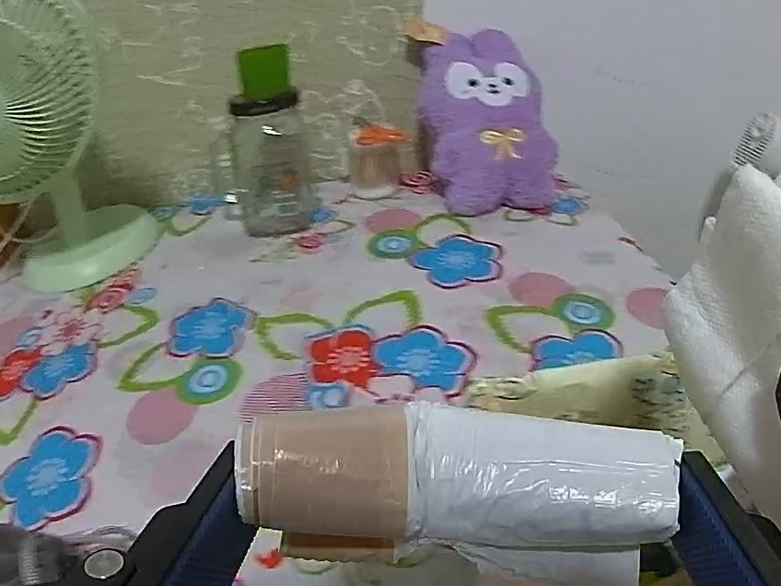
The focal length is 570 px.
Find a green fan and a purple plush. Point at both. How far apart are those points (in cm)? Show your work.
Green fan: at (2, 58), depth ≈ 31.3 cm
Purple plush: at (493, 153), depth ≈ 55.9 cm
Offset across the image ≈ 40.4 cm
Depth offset = 55.9 - 31.3 = 24.6 cm
Straight-line distance = √(offset across the image² + depth offset²) = √(40.4² + 24.6²) = 47.3 cm
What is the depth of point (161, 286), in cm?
47.5
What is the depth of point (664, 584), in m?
0.225
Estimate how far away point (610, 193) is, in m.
0.785
